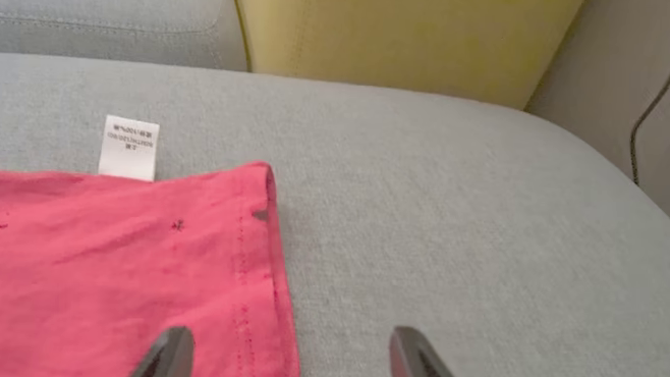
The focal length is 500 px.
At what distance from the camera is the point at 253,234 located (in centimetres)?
22.0

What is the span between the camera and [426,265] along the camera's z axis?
0.259 metres

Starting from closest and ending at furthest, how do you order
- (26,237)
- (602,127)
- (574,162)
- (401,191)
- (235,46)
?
(26,237)
(401,191)
(574,162)
(602,127)
(235,46)

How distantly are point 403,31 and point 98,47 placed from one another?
30.2cm

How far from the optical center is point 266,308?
0.634 feet

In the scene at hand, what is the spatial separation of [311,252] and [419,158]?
0.444 ft

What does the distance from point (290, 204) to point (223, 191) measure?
0.141 feet

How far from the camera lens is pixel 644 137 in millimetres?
490

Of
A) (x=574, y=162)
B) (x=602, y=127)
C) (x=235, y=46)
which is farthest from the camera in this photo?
(x=235, y=46)

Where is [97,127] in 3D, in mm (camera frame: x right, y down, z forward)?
(-136, -35, 289)

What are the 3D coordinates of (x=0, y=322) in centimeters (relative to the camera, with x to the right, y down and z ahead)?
(-12.2, 4.7, 16.6)

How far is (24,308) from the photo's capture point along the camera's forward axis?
173 millimetres

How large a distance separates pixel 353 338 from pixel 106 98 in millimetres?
225

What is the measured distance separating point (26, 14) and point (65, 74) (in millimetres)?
221

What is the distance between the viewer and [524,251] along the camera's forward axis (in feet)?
0.964

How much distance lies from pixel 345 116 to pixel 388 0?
0.184 meters

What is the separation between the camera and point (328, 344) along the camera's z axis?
20.2 cm

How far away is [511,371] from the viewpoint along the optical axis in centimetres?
21.7

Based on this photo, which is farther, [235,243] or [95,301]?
[235,243]

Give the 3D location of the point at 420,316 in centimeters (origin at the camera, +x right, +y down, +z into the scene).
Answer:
(3.9, 5.8, 22.8)

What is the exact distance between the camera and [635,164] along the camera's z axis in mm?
497

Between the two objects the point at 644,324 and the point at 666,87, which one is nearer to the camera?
the point at 644,324
